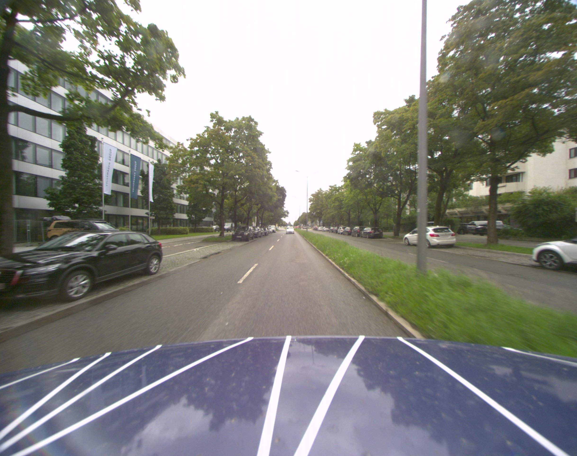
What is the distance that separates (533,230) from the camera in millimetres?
18237

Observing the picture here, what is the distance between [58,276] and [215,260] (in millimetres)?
6776

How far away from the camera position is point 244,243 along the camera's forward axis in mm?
21805

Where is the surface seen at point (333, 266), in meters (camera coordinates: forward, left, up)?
(7.95, -1.68, -1.42)

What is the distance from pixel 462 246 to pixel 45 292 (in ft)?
66.0

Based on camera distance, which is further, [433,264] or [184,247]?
[184,247]

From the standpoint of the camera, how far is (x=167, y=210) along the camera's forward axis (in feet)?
114

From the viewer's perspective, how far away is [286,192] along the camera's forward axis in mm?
46758

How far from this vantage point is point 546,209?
17.3 metres

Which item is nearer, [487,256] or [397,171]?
[487,256]

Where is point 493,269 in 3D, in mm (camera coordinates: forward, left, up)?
(8178, -7793, -1585)

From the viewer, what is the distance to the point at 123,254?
20.2 ft

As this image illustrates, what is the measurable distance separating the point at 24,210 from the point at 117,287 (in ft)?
81.0

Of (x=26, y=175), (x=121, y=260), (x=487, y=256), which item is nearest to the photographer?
(x=121, y=260)

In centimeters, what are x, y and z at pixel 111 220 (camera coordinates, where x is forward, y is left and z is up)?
(3148, 2566, 107)

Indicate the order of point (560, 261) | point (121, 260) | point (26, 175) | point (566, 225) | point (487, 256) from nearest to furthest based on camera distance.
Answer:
point (121, 260), point (560, 261), point (487, 256), point (566, 225), point (26, 175)

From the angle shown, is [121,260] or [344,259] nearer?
[121,260]

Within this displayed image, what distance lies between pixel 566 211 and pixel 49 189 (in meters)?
42.5

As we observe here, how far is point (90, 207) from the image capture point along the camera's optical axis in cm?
2184

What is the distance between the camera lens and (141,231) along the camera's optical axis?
3701cm

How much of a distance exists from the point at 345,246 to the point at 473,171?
879 cm

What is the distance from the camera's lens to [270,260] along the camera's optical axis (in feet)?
34.4

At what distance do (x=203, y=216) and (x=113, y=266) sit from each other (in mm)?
44818
